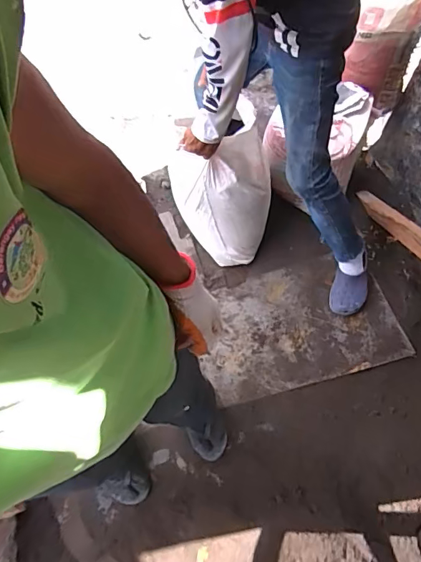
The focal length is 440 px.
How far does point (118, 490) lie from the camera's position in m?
1.220

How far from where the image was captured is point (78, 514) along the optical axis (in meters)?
1.246

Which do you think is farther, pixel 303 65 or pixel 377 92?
pixel 377 92

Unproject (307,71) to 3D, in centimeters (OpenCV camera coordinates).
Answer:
(22.1, -47.4, 94.2)

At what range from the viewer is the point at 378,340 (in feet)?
4.389

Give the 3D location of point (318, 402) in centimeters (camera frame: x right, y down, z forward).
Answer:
(32.2, 34.5, 129.1)

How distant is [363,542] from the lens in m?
1.121

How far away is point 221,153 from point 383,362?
0.780 metres

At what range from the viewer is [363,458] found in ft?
4.081

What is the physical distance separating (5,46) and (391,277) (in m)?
1.421

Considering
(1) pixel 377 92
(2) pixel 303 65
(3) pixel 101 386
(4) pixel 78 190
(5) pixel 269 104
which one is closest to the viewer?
(4) pixel 78 190

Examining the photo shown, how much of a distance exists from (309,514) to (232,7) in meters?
1.199

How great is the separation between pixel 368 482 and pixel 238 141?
991 mm

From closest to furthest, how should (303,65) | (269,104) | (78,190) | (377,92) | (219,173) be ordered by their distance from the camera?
(78,190) < (303,65) < (219,173) < (377,92) < (269,104)

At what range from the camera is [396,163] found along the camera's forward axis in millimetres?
1591

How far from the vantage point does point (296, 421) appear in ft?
4.201

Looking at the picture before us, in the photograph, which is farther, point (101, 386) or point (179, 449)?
point (179, 449)

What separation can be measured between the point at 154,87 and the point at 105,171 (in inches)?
72.28

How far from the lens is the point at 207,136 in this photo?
103.5cm

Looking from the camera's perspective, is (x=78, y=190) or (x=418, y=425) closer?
(x=78, y=190)

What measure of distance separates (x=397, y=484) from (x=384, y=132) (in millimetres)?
1186

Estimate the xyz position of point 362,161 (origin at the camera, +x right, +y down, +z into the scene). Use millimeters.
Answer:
(621, -492, 1712)

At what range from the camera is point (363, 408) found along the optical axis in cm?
128.4
